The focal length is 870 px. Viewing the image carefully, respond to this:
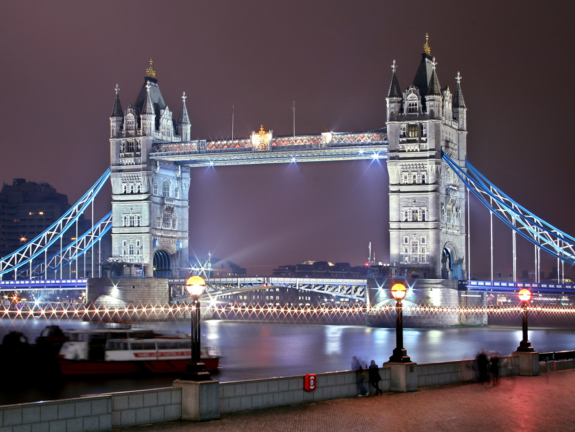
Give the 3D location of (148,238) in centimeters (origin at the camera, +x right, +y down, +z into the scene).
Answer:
(-1222, 199, 7595)

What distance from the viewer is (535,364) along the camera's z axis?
1041 inches

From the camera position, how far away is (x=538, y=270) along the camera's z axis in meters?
67.3

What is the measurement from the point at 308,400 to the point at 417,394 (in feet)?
10.3

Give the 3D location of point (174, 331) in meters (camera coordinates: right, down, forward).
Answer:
(-7.84, 8.02, 59.89)

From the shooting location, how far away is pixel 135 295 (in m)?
73.7

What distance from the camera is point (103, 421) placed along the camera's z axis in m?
16.0

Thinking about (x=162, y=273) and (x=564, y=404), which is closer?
(x=564, y=404)

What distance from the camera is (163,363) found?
3764 centimetres

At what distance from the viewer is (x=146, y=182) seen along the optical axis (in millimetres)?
75944

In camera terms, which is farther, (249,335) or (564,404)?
(249,335)

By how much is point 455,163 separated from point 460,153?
2.26 metres

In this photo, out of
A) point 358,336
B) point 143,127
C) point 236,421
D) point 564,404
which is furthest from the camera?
point 143,127

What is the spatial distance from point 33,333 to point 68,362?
29.2m

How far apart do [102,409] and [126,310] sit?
5753 cm

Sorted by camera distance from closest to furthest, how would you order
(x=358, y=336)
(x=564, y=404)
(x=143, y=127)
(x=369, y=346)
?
(x=564, y=404) → (x=369, y=346) → (x=358, y=336) → (x=143, y=127)

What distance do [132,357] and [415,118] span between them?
121ft

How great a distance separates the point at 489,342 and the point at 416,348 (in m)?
8.64

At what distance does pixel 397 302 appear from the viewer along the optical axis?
22233 millimetres

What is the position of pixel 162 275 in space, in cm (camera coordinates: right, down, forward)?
(-1134, 541, 7852)

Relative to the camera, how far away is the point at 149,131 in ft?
251

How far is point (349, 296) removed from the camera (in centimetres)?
7152

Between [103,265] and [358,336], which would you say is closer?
[358,336]
